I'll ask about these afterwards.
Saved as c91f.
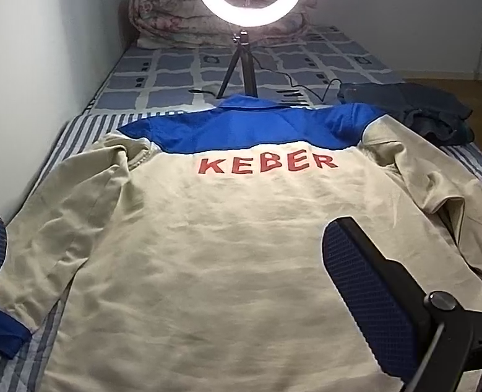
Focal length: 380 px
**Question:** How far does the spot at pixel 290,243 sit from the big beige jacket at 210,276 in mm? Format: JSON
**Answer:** {"result_mm": 127}

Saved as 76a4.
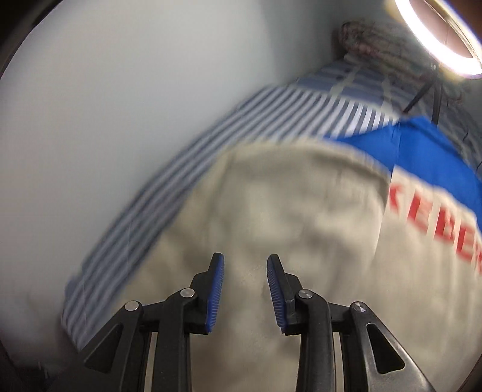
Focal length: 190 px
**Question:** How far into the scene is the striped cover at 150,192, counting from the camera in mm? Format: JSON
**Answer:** {"result_mm": 256}

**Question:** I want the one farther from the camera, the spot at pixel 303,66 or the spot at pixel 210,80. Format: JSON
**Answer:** {"result": "spot at pixel 303,66"}

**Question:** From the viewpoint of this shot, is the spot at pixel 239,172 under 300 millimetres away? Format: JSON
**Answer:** {"result": true}

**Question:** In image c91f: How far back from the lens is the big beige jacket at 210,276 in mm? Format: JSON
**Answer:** {"result_mm": 516}

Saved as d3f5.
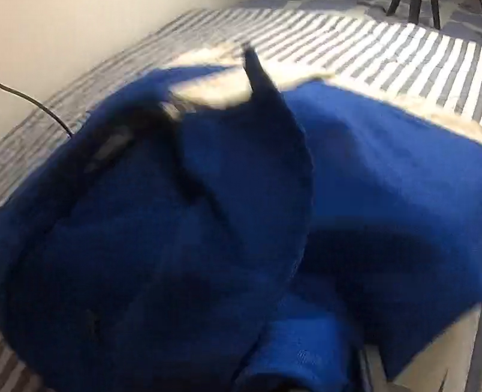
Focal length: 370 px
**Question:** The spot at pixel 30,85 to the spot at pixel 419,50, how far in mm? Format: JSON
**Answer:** {"result_mm": 579}

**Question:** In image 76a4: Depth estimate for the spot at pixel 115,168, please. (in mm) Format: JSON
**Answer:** {"result_mm": 221}

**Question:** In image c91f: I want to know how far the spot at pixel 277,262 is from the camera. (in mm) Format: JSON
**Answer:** {"result_mm": 531}

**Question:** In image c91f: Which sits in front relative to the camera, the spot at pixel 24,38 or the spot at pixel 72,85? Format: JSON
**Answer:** {"result": "spot at pixel 24,38"}

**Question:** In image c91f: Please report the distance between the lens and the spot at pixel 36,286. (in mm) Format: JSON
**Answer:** {"result_mm": 456}

